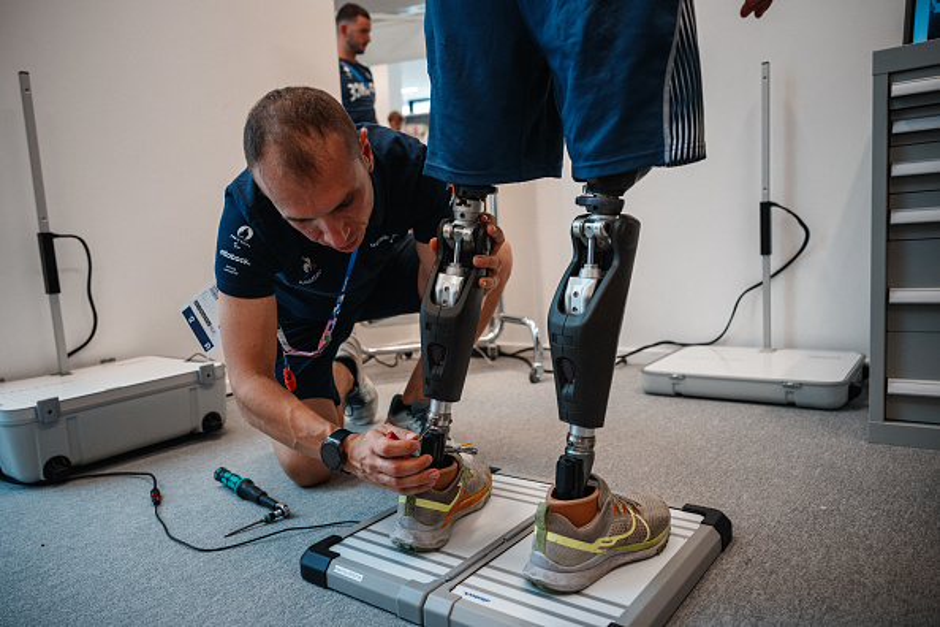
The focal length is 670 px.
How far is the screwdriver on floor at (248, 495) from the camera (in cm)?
142.8
